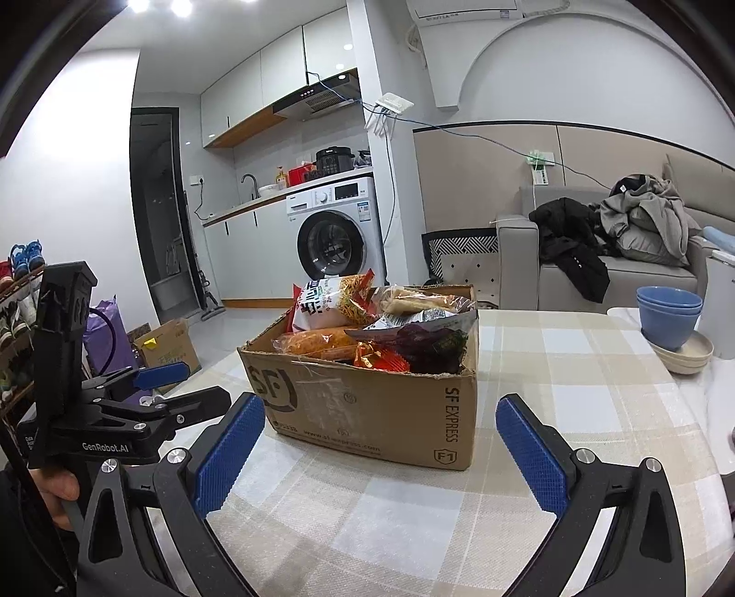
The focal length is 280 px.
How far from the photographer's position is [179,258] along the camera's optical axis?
9.165ft

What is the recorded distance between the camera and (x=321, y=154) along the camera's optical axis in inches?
76.57

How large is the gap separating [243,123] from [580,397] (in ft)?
9.956

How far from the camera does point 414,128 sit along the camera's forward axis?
1867 millimetres

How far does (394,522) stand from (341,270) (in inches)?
71.74

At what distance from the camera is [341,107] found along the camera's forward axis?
194.1cm

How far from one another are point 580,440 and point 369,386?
0.216m

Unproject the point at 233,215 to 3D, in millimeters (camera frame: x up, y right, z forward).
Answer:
(973, -1377, 2258)

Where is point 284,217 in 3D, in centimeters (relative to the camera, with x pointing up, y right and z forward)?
(78.1, -74.5, 199.5)

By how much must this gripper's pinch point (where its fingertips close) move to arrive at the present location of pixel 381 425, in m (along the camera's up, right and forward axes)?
(-0.049, 0.000, 0.086)

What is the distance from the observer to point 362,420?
22.0 centimetres

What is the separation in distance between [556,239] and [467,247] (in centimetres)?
93.3

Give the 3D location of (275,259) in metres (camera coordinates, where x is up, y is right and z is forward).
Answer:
(0.497, -0.871, 2.201)

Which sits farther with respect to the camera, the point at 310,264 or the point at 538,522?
the point at 310,264

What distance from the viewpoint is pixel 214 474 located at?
0.063 m

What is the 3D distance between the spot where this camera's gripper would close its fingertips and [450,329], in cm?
8.9

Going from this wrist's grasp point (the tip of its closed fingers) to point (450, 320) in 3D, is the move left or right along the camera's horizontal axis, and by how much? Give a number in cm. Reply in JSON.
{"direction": "right", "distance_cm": 4.7}

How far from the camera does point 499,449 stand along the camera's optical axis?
22.8 centimetres

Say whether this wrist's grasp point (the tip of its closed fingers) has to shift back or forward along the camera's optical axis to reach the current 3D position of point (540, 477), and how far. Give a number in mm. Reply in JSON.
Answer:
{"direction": "back", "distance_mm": 62}

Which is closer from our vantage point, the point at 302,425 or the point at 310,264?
the point at 302,425

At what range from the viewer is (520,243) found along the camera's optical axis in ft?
4.022

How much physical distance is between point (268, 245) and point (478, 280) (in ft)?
5.734

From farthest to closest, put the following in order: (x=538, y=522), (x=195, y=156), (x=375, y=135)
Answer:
(x=195, y=156)
(x=375, y=135)
(x=538, y=522)

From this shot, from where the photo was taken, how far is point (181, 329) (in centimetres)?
136.4

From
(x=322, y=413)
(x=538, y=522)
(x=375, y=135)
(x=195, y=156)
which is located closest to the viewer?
(x=538, y=522)

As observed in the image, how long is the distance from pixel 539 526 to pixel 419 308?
0.691 ft
